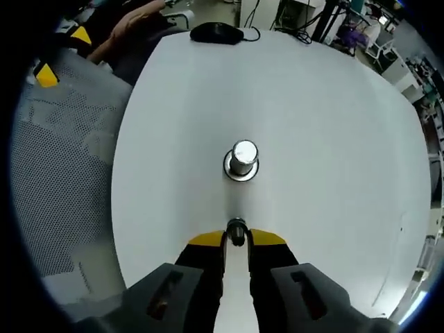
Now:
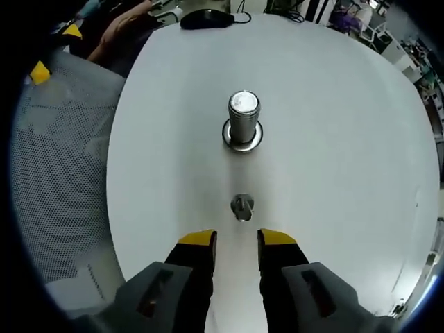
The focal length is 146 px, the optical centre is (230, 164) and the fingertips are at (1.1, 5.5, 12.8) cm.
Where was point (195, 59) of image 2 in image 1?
[202, 77]
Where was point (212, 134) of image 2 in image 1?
[214, 159]
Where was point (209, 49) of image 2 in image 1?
[216, 67]
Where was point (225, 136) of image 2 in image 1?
[225, 166]
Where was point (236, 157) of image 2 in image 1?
[233, 185]
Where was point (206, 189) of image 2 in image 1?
[204, 206]
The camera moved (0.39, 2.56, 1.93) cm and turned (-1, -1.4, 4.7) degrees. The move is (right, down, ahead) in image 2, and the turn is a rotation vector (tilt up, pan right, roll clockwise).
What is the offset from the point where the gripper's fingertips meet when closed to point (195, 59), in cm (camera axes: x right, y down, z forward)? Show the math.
Same point in image 1: (202, 77)
Lens distortion: too large to triangulate
Depth by eye ~ 17.3 cm
Right of the camera ~ -5.2 cm
Down from the camera ~ -15.8 cm
From the fingertips = (right, down, depth) - fingertips = (-5.2, -15.8, 17.3) - (1.1, 5.5, 12.8) = (-6.3, -21.3, 4.5) cm
Is that point where the fingertips would close? no
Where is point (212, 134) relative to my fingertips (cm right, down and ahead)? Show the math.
Same point in image 1: (214, 159)
Lens distortion: small
Corrected for the turn = (214, 159) rotated by (1, 1.4, -4.7) degrees = (217, 158)
Shift in y = 158 - 134 = 24 px
Pixels from centre = 158 - 164 = -6 px
Depth = (focal length * move down - pixels from centre * move ahead) / shift = (146 * 2.56 - (-6) * 1.93) / 24 = (373.76 - (-11.58)) / 24 = 385.34 / 24 = 16.1 cm
Right of the camera = (x - centre x) * depth / focal length = (212 - 230) * 16.1 / 146 = -2.0 cm
Down from the camera = (y - centre y) * depth / focal length = (134 - 164) * 16.1 / 146 = -3.3 cm
From the fingertips = (right, down, depth) - fingertips = (-2.0, -3.3, 16.1) - (1.1, 5.5, 12.8) = (-3.1, -8.8, 3.3) cm
Is that point where the fingertips would close? no
